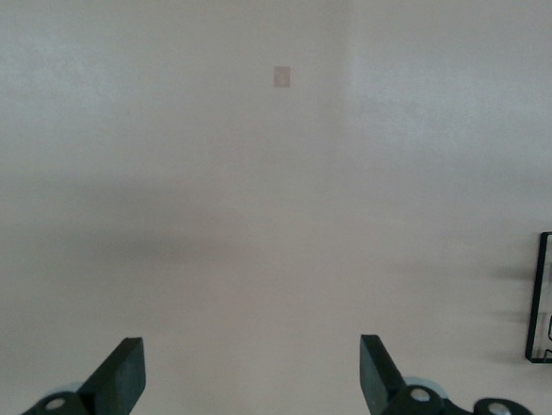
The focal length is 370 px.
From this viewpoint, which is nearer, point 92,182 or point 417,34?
point 417,34

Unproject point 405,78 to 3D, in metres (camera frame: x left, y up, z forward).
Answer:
(-0.192, 0.191, 0.537)

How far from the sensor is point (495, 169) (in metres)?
0.563

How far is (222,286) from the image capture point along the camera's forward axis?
59.6 cm

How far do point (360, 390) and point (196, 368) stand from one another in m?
0.286

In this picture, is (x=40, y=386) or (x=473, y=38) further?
(x=40, y=386)

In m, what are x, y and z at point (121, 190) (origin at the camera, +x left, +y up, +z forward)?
(0.240, 0.026, 0.566)

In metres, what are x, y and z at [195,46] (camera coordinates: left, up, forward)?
(0.117, 0.234, 0.528)

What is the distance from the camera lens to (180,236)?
580 millimetres

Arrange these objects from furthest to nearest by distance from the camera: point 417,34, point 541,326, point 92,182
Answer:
1. point 541,326
2. point 92,182
3. point 417,34

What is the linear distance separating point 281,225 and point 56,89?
395 mm

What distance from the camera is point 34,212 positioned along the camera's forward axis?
572 millimetres

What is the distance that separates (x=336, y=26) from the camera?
1.718ft

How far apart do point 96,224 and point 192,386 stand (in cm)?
31.9

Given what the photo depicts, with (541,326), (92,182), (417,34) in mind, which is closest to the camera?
(417,34)

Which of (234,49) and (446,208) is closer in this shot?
(234,49)

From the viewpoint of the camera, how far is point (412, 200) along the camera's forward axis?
57.1 centimetres

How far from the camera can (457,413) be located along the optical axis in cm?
10.3

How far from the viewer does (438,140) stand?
0.554 m

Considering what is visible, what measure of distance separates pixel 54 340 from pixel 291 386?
1.344 feet

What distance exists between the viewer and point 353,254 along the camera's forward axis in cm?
58.7

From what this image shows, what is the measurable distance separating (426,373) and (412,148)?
38.7 cm

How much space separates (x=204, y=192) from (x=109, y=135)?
0.167 metres
